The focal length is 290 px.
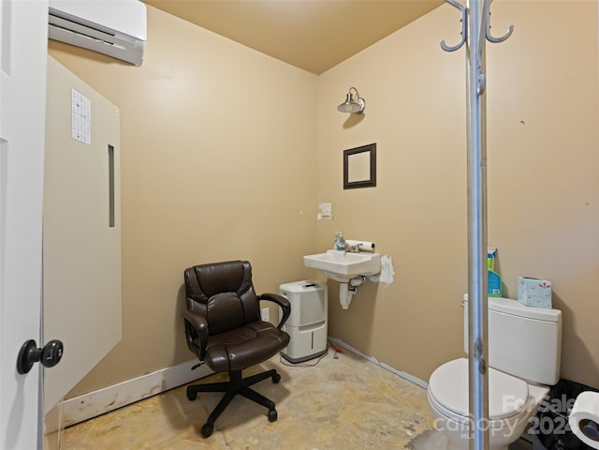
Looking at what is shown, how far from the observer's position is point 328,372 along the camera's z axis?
2.27 meters

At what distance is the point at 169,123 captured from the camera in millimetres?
2057

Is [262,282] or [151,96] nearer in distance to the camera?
[151,96]

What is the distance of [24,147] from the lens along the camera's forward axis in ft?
2.07

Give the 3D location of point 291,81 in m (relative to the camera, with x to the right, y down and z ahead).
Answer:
(-0.07, -1.35, 2.70)

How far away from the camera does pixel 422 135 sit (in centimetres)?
204

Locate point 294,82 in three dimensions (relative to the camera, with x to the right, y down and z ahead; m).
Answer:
(-0.05, -1.36, 2.72)

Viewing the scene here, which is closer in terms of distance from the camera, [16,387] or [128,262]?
[16,387]

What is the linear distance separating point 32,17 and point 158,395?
2170 mm

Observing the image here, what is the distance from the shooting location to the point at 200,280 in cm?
203

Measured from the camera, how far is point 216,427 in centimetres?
168

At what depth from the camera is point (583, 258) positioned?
1.40m

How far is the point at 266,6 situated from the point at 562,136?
6.30ft

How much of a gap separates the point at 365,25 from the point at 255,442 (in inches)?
111

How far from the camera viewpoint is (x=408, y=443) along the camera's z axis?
1.56 m

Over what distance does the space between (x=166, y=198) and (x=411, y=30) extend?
2152 mm

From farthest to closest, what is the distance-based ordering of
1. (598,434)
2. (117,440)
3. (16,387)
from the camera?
(117,440) > (598,434) > (16,387)

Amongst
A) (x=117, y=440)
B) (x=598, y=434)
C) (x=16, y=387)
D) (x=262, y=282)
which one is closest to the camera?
(x=16, y=387)

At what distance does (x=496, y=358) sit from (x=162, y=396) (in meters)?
2.11

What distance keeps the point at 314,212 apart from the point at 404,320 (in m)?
1.29

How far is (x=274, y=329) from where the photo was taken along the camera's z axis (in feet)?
6.57

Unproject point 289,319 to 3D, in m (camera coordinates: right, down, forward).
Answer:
(-0.08, 0.79, 2.40)

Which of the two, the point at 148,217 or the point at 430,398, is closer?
the point at 430,398
